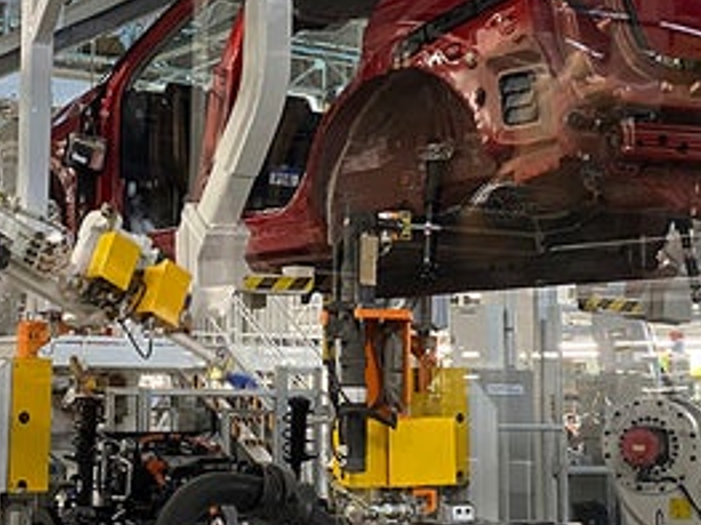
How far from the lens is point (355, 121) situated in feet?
15.2

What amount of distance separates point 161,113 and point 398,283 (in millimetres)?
1340

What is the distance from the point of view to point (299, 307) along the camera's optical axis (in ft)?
18.1

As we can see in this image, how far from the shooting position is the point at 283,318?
6014 millimetres

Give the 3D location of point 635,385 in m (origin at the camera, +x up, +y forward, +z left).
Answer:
(-0.71, 8.19, -1.64)

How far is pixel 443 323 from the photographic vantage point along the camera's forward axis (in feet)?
20.7

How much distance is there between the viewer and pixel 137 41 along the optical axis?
5.65m

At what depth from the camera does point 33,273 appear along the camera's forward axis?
12.7 ft

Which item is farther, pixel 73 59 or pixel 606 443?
pixel 606 443

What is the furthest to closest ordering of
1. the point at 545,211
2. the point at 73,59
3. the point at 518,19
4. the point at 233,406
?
the point at 233,406 → the point at 73,59 → the point at 545,211 → the point at 518,19

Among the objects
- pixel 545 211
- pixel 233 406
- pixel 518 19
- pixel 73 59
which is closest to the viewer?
pixel 518 19

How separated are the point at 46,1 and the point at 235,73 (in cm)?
86

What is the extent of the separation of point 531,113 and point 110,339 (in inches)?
180

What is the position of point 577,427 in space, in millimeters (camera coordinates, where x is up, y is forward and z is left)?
(-1018, 8736, -1391)

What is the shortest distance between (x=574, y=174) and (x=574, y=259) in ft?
5.32

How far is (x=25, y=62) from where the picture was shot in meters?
4.85

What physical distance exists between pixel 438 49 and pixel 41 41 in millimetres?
1501

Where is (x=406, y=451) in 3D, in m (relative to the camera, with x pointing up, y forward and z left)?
(-0.53, 3.94, -0.15)

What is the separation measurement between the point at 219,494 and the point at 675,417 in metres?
5.59

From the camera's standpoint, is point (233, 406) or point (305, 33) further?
point (233, 406)

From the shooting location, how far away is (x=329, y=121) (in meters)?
4.73

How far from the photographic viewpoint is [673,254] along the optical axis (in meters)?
5.54
